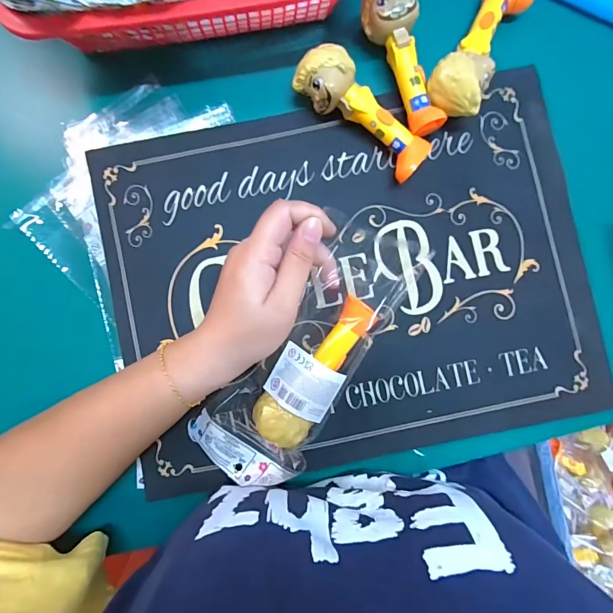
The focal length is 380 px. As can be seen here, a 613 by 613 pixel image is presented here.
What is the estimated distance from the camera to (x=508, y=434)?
0.33 m

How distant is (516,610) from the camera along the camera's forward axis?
0.602 feet

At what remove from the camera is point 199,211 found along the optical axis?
311mm

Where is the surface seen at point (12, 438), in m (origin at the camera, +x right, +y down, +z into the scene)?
(-0.201, 0.090, 0.251)

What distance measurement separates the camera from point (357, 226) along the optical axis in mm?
319

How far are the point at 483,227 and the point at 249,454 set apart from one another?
26.6cm

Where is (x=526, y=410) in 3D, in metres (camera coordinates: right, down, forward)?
(0.179, 0.084, 0.328)

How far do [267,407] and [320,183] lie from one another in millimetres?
187

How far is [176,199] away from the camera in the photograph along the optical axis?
0.31 metres

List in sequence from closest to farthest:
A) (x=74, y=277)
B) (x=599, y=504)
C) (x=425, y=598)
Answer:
1. (x=425, y=598)
2. (x=74, y=277)
3. (x=599, y=504)

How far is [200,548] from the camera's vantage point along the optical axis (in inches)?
8.12

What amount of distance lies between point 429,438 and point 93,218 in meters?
0.34

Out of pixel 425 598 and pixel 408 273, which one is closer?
pixel 425 598

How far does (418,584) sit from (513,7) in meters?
0.42

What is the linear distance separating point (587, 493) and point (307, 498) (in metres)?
0.80

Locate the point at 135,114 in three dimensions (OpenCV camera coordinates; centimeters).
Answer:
(-15.0, -16.9, 31.2)

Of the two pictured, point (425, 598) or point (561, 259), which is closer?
point (425, 598)

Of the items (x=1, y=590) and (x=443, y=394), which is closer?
(x=1, y=590)

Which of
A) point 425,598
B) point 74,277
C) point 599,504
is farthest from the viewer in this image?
point 599,504

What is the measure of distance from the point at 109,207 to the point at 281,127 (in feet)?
0.54

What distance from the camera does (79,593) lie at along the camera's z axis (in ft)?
0.77

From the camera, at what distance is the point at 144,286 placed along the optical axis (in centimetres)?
31.0

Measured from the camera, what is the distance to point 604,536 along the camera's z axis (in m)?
0.80
